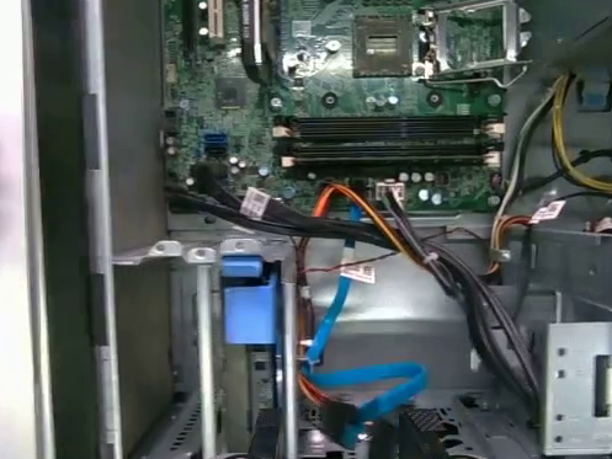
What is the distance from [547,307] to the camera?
0.28 metres

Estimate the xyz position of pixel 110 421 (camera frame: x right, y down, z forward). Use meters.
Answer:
(-0.088, 0.086, 0.217)

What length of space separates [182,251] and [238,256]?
0.03m

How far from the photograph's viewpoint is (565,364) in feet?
0.70

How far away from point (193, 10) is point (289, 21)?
69 mm

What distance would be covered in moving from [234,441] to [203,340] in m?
0.05

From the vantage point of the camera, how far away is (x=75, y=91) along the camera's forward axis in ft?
0.67

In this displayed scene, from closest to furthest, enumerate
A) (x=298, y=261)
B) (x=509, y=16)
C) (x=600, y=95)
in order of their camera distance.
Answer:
(x=298, y=261), (x=509, y=16), (x=600, y=95)

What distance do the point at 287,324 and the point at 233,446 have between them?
0.06 metres

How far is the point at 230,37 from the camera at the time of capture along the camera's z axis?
0.36 metres

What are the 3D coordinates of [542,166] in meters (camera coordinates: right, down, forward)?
(0.178, -0.047, 0.364)

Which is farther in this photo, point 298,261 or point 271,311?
point 298,261

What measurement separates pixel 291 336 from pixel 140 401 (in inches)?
4.92

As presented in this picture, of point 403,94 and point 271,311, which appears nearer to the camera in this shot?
point 271,311

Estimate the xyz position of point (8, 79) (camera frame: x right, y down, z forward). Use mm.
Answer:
(-233, -117, 384)

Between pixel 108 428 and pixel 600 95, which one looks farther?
pixel 600 95

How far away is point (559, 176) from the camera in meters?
0.36

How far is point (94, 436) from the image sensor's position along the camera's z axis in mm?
212

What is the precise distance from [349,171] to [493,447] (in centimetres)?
20.5

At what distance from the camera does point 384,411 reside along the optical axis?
193 mm

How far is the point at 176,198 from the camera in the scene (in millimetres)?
336

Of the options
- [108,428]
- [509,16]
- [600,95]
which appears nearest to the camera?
[108,428]

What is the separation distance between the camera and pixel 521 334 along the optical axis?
0.29m
